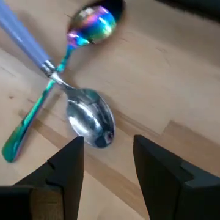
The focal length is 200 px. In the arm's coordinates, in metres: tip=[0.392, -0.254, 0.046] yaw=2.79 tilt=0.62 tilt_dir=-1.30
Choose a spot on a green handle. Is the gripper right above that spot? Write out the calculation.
Green handle: at (33, 116)
Going straight down, the gripper lands at: (127, 141)
Gap right in the picture ≈ -0.084 m
Gap up in the picture ≈ 0.022 m
Picture right, in the arm's axes = (cos(yaw), sin(yaw)) = (cos(2.79), sin(2.79)) = (-0.939, 0.344)
Picture up, in the arm's axes = (-sin(yaw), cos(yaw)) = (-0.344, -0.939)
Move = gap right * picture right + gap up * picture up = -0.084 * (-0.939, 0.344) + 0.022 * (-0.344, -0.939) = (0.071, -0.050) m
Goal = tip + move = (0.392, -0.254) + (0.071, -0.050) = (0.463, -0.304) m
Length of the move = sqrt(0.071^2 + (-0.050)^2) = 0.087 m
Lined up (within 0.02 m)? 0.087 >= 0.02, so no
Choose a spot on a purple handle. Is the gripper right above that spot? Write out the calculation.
Purple handle: at (21, 34)
Going straight down, the gripper lands at: (127, 141)
Gap right in the picture ≈ -0.083 m
Gap up in the picture ≈ 0.089 m
Picture right, in the arm's axes = (cos(yaw), sin(yaw)) = (cos(2.79), sin(2.79)) = (-0.939, 0.344)
Picture up, in the arm's axes = (-sin(yaw), cos(yaw)) = (-0.344, -0.939)
Move = gap right * picture right + gap up * picture up = -0.083 * (-0.939, 0.344) + 0.089 * (-0.344, -0.939) = (0.047, -0.112) m
Goal = tip + move = (0.392, -0.254) + (0.047, -0.112) = (0.439, -0.366) m
Length of the move = sqrt(0.047^2 + (-0.112)^2) = 0.121 m
Lined up (within 0.02 m)? 0.121 >= 0.02, so no
